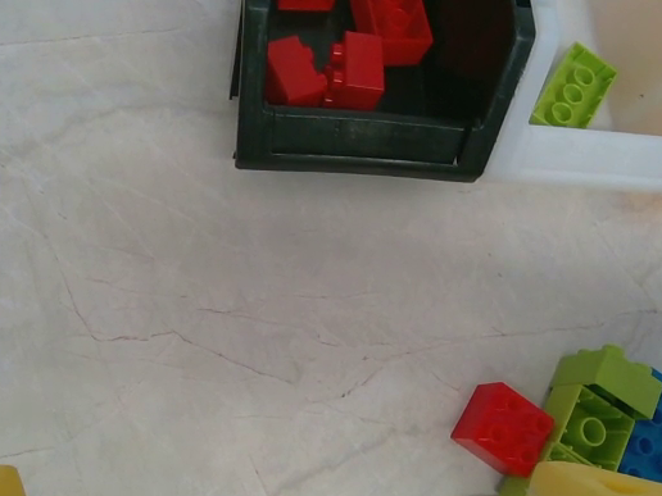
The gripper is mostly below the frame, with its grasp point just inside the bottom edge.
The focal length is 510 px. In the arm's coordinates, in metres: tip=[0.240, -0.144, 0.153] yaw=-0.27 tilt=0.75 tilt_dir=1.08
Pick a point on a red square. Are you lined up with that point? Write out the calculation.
Red square: pixel (502, 427)
Where the gripper would land, going straight down: (211, 463)
Gap right in the picture ≈ 0.128 m
Gap up in the picture ≈ 0.015 m
Picture right, in the arm's axes = (cos(yaw), sin(yaw)) = (cos(-0.27), sin(-0.27)) = (0.964, -0.267)
Picture up, in the arm's axes = (-sin(yaw), cos(yaw)) = (0.267, 0.964)
Move = gap right * picture right + gap up * picture up = 0.128 * (0.964, -0.267) + 0.015 * (0.267, 0.964) = (0.127, -0.020) m
Target = tip + move = (0.240, -0.144) + (0.127, -0.020) = (0.367, -0.164) m
Length of the move = sqrt(0.127^2 + (-0.020)^2) = 0.129 m
Lined up (within 0.02 m)? 0.129 >= 0.02, so no
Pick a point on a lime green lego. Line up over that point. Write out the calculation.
Lime green lego: pixel (579, 85)
Where the gripper would land, going straight down: (211, 463)
Gap right in the picture ≈ 0.203 m
Gap up in the picture ≈ 0.205 m
Picture right, in the arm's axes = (cos(yaw), sin(yaw)) = (cos(-0.27), sin(-0.27)) = (0.964, -0.267)
Picture up, in the arm's axes = (-sin(yaw), cos(yaw)) = (0.267, 0.964)
Move = gap right * picture right + gap up * picture up = 0.203 * (0.964, -0.267) + 0.205 * (0.267, 0.964) = (0.250, 0.143) m
Target = tip + move = (0.240, -0.144) + (0.250, 0.143) = (0.490, -0.001) m
Length of the move = sqrt(0.250^2 + 0.143^2) = 0.288 m
Already lined up (within 0.02 m)? 0.288 >= 0.02, so no
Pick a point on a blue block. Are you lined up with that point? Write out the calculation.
Blue block: pixel (658, 441)
Where the gripper would land, going straight down: (211, 463)
Gap right in the picture ≈ 0.208 m
Gap up in the picture ≈ 0.008 m
Picture right, in the arm's axes = (cos(yaw), sin(yaw)) = (cos(-0.27), sin(-0.27)) = (0.964, -0.267)
Picture up, in the arm's axes = (-sin(yaw), cos(yaw)) = (0.267, 0.964)
Move = gap right * picture right + gap up * picture up = 0.208 * (0.964, -0.267) + 0.008 * (0.267, 0.964) = (0.203, -0.048) m
Target = tip + move = (0.240, -0.144) + (0.203, -0.048) = (0.443, -0.192) m
Length of the move = sqrt(0.203^2 + (-0.048)^2) = 0.209 m
Lined up (within 0.02 m)? 0.209 >= 0.02, so no
